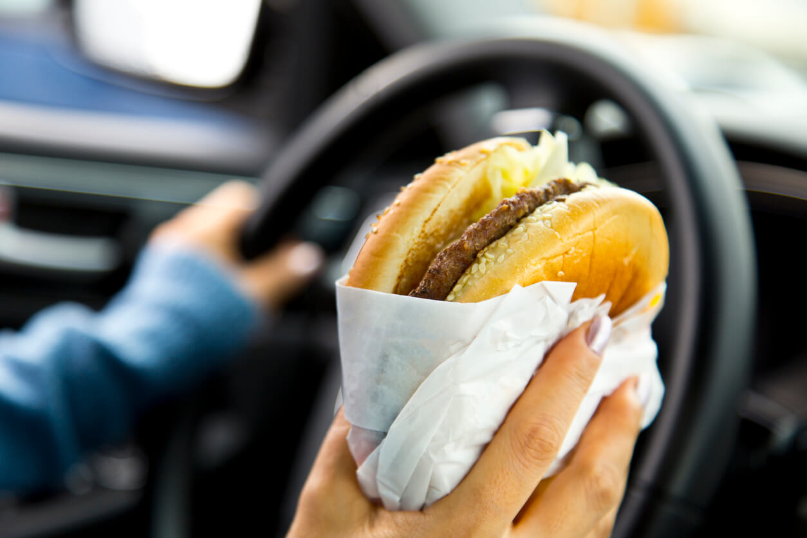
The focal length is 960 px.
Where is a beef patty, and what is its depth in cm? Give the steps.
Pixel: (486, 235)
Edges: (410, 295), (567, 179)
Apparent span = √((567 − 410)² + (295 − 179)²) = 195 px
Real span ≈ 6.3 cm
Depth = focal length × real span / apparent span = 960 × 6.3 / 195 = 31.0 cm
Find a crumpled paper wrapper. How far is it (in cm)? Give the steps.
Pixel: (464, 378)
Edges: (346, 414), (656, 315)
Apparent span = √((656 − 346)² + (414 − 315)²) = 325 px
Real span ≈ 10.8 cm
Depth = focal length × real span / apparent span = 960 × 10.8 / 325 = 31.9 cm
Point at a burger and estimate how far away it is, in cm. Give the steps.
Pixel: (515, 228)
Edges: (367, 235), (663, 228)
Apparent span = √((663 − 367)² + (235 − 228)²) = 296 px
Real span ≈ 9.9 cm
Depth = focal length × real span / apparent span = 960 × 9.9 / 296 = 32.1 cm
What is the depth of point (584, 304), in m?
0.329
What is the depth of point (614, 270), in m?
0.335
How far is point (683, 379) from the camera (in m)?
0.368
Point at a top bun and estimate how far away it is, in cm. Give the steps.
Pixel: (577, 249)
Edges: (459, 278), (666, 233)
Apparent span = √((666 − 459)² + (278 − 233)²) = 212 px
Real span ≈ 7.0 cm
Depth = focal length × real span / apparent span = 960 × 7.0 / 212 = 31.7 cm
